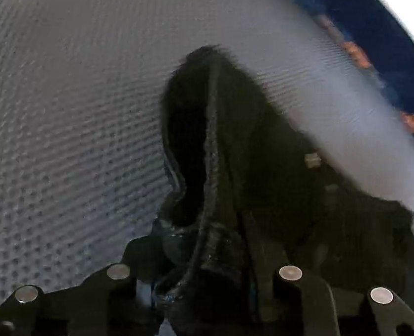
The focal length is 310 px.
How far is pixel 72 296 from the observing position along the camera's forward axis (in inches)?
2.91

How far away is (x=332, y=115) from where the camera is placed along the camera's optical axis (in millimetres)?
353

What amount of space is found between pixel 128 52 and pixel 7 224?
0.502ft

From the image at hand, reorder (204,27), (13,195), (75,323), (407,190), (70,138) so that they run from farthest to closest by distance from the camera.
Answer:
(407,190) > (204,27) > (70,138) > (13,195) > (75,323)

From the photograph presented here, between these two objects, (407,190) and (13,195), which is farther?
(407,190)

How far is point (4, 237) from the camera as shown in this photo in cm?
12.7

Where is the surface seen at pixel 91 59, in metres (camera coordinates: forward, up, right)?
(0.196, 0.075, -0.082)

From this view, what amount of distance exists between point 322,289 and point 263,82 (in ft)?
0.83

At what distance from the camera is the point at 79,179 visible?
0.531 ft

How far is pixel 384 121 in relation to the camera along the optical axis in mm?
447

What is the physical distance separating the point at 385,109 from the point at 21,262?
55.7cm

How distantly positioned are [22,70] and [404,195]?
1.602 ft

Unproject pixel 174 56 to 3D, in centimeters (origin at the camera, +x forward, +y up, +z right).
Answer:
(24.3, 9.2, -2.7)

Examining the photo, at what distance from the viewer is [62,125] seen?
0.17 metres

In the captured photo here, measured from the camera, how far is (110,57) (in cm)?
20.5

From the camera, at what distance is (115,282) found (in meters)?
0.08

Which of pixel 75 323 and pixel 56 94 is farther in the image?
pixel 56 94
